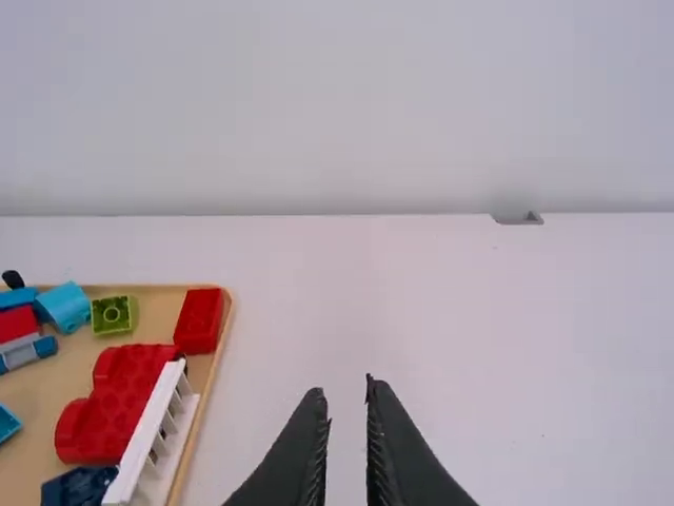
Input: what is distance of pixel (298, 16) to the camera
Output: 465 mm
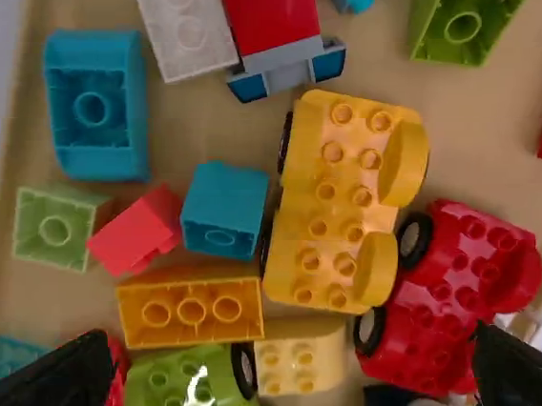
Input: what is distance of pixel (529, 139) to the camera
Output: 171 mm
